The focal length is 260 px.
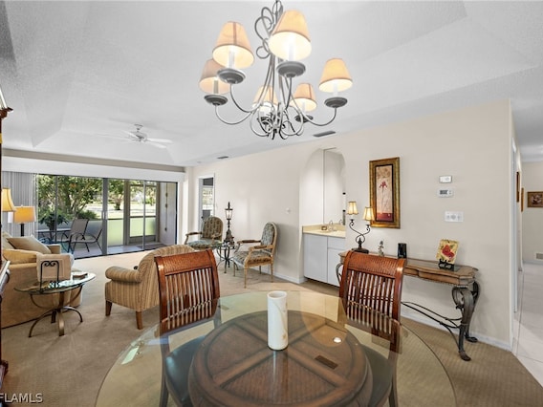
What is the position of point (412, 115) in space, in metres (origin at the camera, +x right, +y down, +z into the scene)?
(1.68, -1.05, 3.04)

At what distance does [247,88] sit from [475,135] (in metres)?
2.49

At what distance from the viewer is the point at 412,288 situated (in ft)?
10.3

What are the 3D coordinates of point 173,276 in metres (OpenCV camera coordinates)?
(-0.70, 0.52, 1.90)

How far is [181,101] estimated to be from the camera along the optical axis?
3.37m

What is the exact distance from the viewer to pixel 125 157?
6.60m

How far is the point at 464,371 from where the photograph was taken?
7.01 ft

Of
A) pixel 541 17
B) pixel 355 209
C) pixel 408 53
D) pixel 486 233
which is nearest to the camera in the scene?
pixel 541 17

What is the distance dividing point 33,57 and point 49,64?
6.3 inches

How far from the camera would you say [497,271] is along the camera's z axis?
8.34ft

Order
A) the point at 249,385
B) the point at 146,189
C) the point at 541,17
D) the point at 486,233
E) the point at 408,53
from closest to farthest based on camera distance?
the point at 249,385 < the point at 541,17 < the point at 408,53 < the point at 486,233 < the point at 146,189

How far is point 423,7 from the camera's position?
1.65 metres

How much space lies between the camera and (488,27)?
1725 mm

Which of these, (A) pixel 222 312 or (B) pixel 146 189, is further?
(B) pixel 146 189

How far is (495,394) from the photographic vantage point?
1859mm

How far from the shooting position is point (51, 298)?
3.28m

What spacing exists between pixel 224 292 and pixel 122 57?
3.25 m

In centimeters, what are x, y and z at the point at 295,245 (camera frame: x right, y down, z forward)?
(44, 75, 469)

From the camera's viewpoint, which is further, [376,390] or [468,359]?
[468,359]

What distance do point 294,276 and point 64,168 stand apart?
5.73 m

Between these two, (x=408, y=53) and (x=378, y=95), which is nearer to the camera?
(x=408, y=53)

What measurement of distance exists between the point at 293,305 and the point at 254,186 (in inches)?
137

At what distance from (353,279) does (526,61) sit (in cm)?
217
